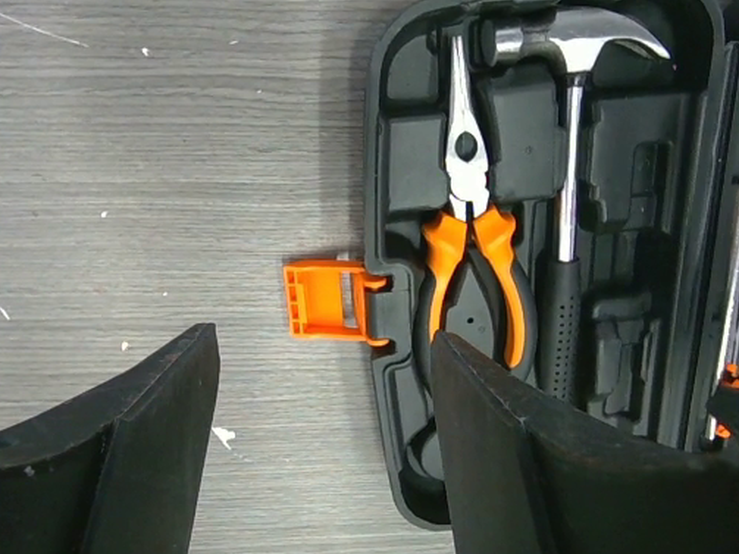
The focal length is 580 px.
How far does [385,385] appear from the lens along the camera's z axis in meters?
0.263

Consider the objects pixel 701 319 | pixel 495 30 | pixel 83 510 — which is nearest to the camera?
pixel 83 510

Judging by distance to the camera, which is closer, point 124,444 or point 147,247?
point 124,444

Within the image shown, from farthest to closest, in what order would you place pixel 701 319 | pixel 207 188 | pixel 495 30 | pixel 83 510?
pixel 701 319 > pixel 207 188 > pixel 495 30 > pixel 83 510

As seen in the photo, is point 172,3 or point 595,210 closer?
point 172,3

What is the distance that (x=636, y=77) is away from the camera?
0.850 feet

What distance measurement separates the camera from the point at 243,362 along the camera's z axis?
0.286m

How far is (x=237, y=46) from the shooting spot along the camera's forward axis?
0.776ft

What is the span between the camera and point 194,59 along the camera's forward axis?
0.774 feet

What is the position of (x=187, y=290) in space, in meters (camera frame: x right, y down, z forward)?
(-0.087, 0.006, 0.269)

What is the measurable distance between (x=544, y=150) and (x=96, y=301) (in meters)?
0.212

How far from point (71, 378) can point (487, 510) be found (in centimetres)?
24.5

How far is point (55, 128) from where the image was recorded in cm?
23.6

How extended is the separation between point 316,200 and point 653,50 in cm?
15.2

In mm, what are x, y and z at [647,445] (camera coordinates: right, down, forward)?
(36, 22, 78)

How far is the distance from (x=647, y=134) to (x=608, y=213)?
36mm

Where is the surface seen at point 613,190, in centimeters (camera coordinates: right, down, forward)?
(10.5, -3.7, 25.5)

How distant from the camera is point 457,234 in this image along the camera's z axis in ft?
0.825

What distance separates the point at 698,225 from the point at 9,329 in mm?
319

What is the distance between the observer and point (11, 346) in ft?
0.869

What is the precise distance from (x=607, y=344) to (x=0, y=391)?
296 millimetres

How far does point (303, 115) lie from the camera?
250mm
